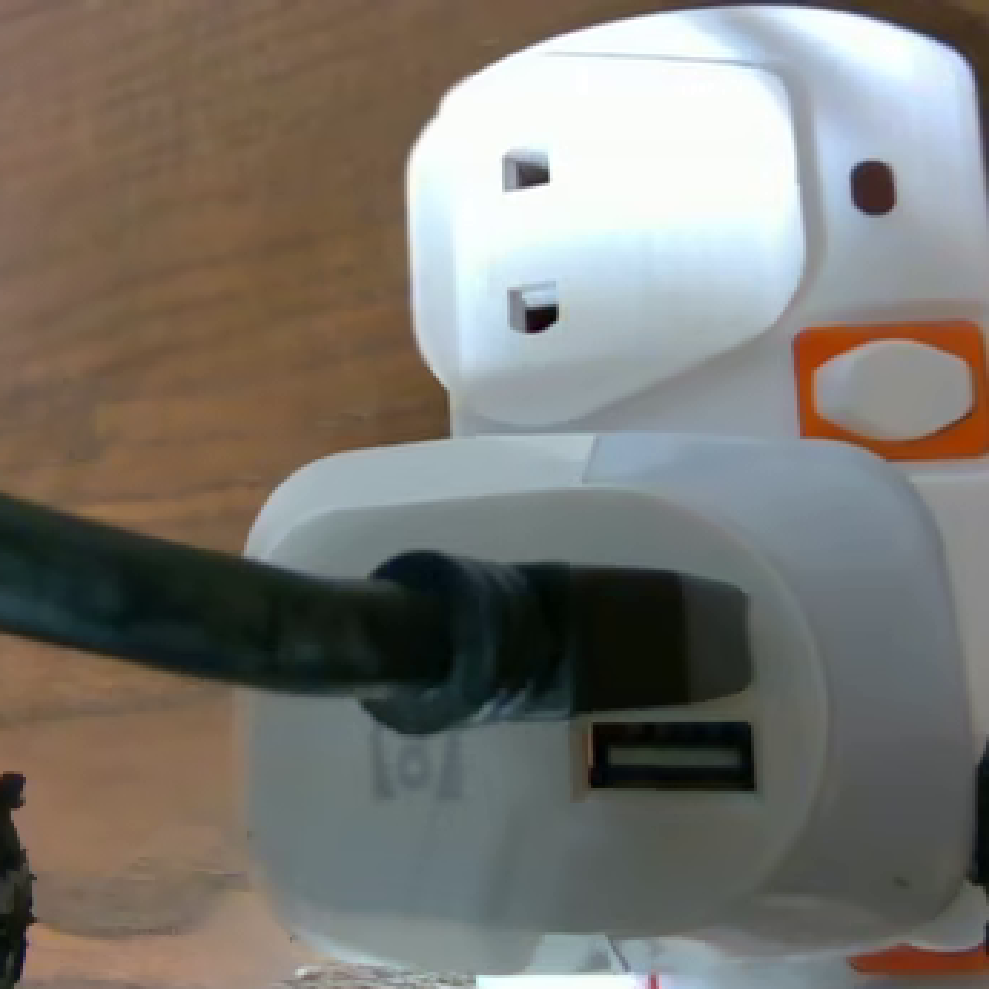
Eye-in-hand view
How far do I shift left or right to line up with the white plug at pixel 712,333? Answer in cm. 2.8 cm right, more or less.
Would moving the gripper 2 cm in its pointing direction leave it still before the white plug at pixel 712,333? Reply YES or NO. YES
